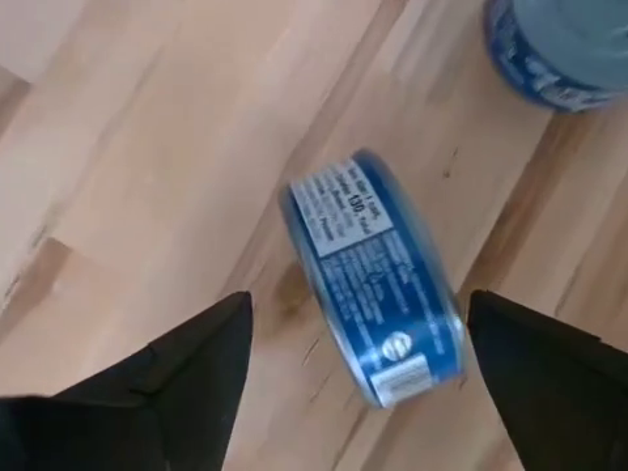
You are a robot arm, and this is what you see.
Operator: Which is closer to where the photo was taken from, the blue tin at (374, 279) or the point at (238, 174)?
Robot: the blue tin at (374, 279)
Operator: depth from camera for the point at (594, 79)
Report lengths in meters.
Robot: around 0.163 m
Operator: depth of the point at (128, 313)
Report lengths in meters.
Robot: around 0.195 m
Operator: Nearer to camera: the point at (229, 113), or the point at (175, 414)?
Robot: the point at (175, 414)
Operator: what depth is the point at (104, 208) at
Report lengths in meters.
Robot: around 0.199 m
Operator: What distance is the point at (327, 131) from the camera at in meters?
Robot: around 0.200 m
